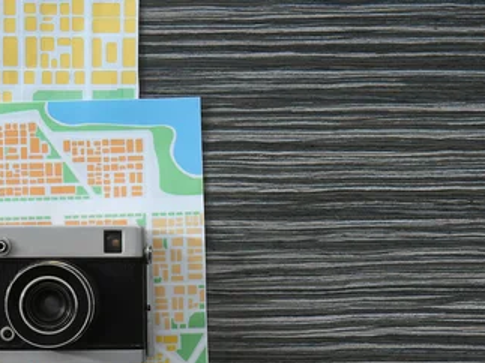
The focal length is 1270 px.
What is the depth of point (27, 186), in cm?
71.4
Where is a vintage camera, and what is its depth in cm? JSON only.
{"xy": [44, 297], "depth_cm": 68.9}
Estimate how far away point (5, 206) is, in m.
0.714
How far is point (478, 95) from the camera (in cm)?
72.5
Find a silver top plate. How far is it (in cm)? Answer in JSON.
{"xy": [38, 242], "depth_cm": 68.8}
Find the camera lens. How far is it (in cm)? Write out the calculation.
Position in the image: (50, 305)
Edges: (6, 314), (93, 294)
Apparent span = sqrt((93 - 6)^2 + (314 - 294)^2) = 89 px
Real span: about 4.8 cm
Distance from the camera = focal length * real span / apparent span = 1270 * 4.8 / 89 = 68.5 cm
